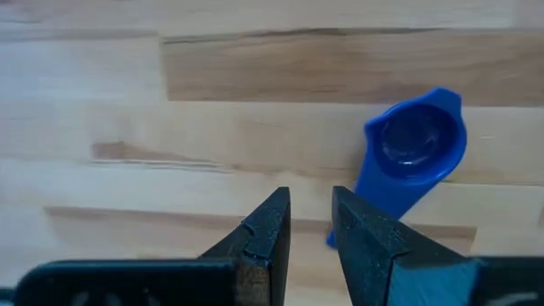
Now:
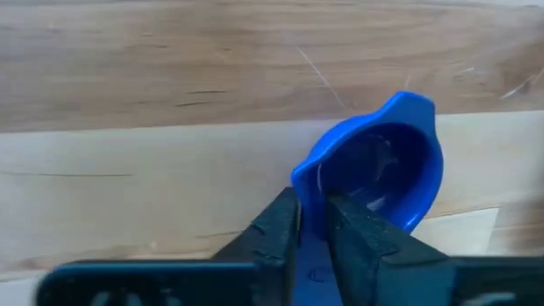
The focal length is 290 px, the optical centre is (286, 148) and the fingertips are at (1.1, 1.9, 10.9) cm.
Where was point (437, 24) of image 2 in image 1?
[487, 44]
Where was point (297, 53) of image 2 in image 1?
[383, 64]
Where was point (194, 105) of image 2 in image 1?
[320, 92]
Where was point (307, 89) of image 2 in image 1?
[389, 86]
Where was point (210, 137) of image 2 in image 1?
[327, 110]
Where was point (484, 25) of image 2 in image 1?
[526, 44]
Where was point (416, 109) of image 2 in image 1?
[446, 99]
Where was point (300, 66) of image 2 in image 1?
[386, 72]
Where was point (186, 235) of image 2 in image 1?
[308, 165]
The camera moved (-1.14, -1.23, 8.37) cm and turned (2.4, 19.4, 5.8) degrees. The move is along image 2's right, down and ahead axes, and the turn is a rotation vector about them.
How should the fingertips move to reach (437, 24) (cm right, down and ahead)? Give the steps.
Same point in image 1: (487, 44)
Lens distortion: small
Corrected for the turn = (487, 44) rotated by (-2.4, -19.4, -5.8) degrees = (355, 59)
Disparity in x = 355 - 437 = -82 px
Pixels from centre = 355 - 286 = 69 px
Depth = (focal length * move right - pixels from centre * move ahead) / disparity = (290 * (-1.14) - 69 * 8.37) / (-82) = (-330.6 - 577.53) / (-82) = -908.13 / (-82) = 11.1 cm
Right of the camera = (x - centre x) * depth / focal length = (437 - 286) * 11.1 / 290 = 5.8 cm
Down from the camera = (y - centre y) * depth / focal length = (24 - 148) * 11.1 / 290 = -4.7 cm
Offset = (right, down, depth) - fingertips = (5.8, -4.7, 11.1) - (1.1, 1.9, 10.9) = (4.7, -6.6, 0.2) cm
Between the fingers? no
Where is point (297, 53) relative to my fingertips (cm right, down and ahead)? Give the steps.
Same point in image 1: (383, 64)
Lens distortion: small, but there's too little parallax to triangulate reliably
Depth: about 10.1 cm
Right of the camera = (x - centre x) * depth / focal length = (297 - 286) * 10.1 / 290 = 0.4 cm
Down from the camera = (y - centre y) * depth / focal length = (53 - 148) * 10.1 / 290 = -3.3 cm
Offset = (right, down, depth) - fingertips = (0.4, -3.3, 10.1) - (1.1, 1.9, 10.9) = (-0.7, -5.2, -0.8) cm
Between the fingers? no
